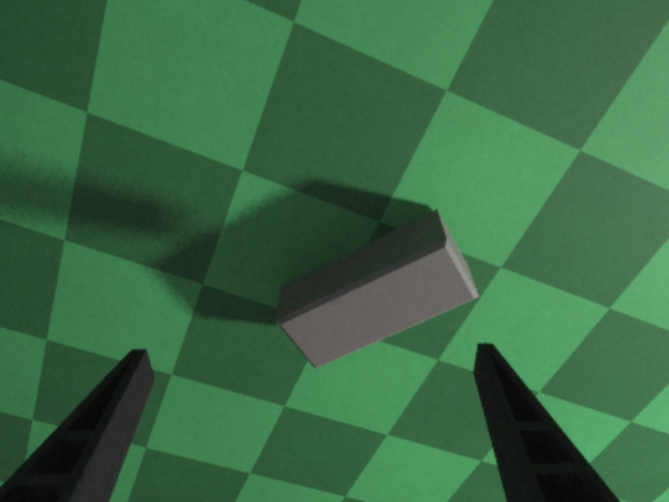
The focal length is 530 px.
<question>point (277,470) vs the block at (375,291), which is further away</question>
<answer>point (277,470)</answer>
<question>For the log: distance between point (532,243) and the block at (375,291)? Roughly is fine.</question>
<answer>6 centimeters</answer>
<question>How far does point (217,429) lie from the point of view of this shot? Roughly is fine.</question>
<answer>23 centimeters</answer>
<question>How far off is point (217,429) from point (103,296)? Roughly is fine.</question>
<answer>8 centimeters</answer>
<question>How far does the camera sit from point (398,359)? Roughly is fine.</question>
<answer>20 centimeters</answer>
